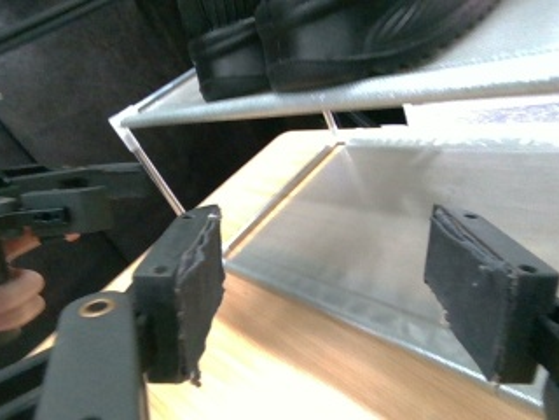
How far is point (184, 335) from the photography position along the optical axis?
72mm

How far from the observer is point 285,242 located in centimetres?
43.9

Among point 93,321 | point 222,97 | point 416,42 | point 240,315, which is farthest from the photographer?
point 240,315

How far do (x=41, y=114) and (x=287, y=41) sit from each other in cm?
118.5

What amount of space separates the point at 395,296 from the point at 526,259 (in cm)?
24.9

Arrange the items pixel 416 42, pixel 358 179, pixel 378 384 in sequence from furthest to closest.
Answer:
pixel 358 179 > pixel 378 384 > pixel 416 42

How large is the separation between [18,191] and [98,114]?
1.07 metres

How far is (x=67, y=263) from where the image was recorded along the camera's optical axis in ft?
3.97

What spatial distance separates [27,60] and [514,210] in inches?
48.38

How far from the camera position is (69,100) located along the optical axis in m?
1.14

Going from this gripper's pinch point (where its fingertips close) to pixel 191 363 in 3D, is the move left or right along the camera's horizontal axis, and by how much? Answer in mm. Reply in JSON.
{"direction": "left", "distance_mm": 30}

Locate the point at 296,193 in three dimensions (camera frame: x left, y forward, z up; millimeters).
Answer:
(-23, 516, 23)

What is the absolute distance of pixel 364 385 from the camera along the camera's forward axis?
264 millimetres

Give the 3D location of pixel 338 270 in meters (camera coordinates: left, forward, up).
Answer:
(-0.057, 0.363, -0.058)

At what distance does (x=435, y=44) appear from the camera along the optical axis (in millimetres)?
146

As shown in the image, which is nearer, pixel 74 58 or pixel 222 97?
pixel 222 97

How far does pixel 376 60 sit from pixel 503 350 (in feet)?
0.38

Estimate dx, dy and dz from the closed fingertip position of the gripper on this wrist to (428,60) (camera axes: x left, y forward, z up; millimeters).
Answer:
(-44, 31, 64)

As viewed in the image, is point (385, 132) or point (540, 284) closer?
point (540, 284)

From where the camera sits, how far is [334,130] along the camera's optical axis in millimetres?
600

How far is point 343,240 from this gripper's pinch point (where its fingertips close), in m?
0.29

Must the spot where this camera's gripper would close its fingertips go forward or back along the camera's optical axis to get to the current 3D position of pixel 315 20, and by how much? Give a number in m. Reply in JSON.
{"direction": "forward", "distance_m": 0.040}

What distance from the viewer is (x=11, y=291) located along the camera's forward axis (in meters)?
0.25

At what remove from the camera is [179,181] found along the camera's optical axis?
4.405 ft

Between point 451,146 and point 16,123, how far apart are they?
45.16 inches

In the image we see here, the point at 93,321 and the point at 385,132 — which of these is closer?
the point at 93,321

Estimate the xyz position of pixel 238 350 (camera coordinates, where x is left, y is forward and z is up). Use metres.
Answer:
(0.037, 0.345, -0.128)
